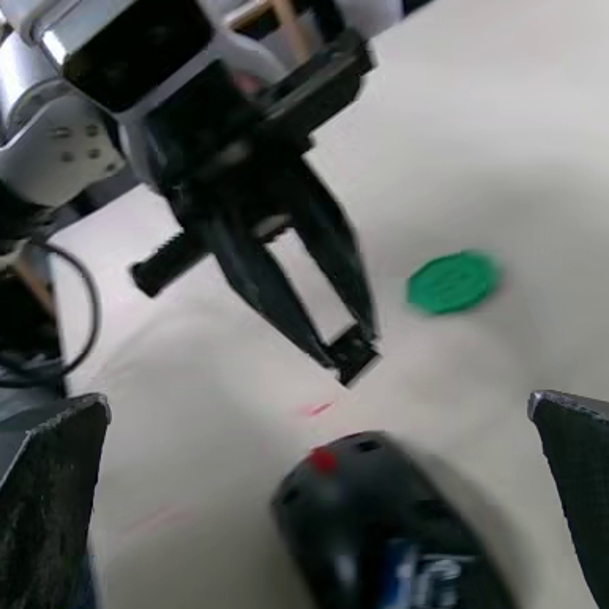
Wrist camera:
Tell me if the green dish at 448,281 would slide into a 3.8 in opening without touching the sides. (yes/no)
yes

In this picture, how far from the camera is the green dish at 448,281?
roughly 31.7 cm

